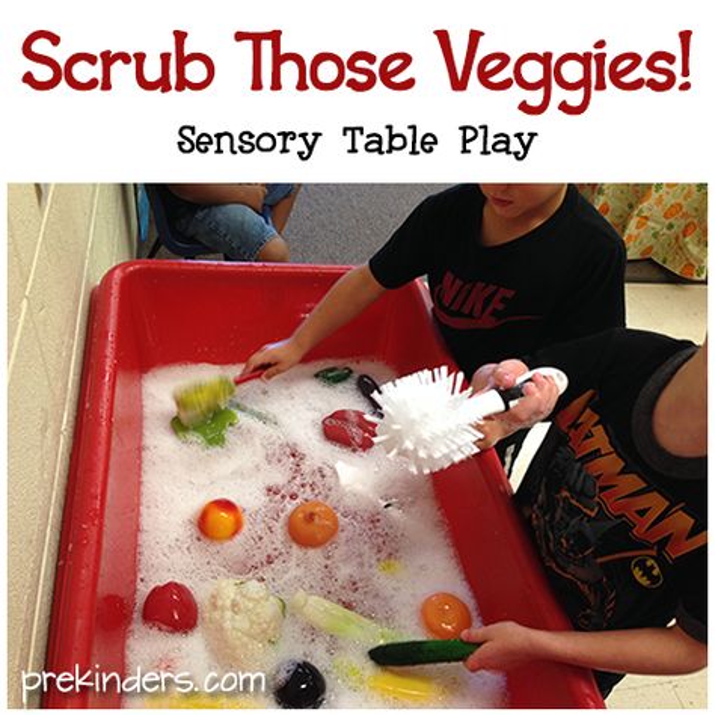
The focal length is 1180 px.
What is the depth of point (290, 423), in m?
1.67
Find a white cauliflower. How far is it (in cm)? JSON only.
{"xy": [242, 622], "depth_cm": 136.1}
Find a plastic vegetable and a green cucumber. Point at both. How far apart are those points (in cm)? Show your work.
Plastic vegetable: at (340, 620), depth: about 138.9 cm
Green cucumber: at (421, 652), depth: about 133.2 cm
Offset in the image plane: about 9.5 cm
Depth offset = 138.9 - 133.2 = 5.7 cm
Total distance = sqrt(offset in the image plane^2 + depth offset^2) = sqrt(9.5^2 + 5.7^2) = 11.1 cm
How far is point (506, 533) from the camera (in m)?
1.38
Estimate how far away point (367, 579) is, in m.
1.47
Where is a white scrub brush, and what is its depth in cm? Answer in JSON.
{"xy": [441, 415], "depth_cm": 123.6}
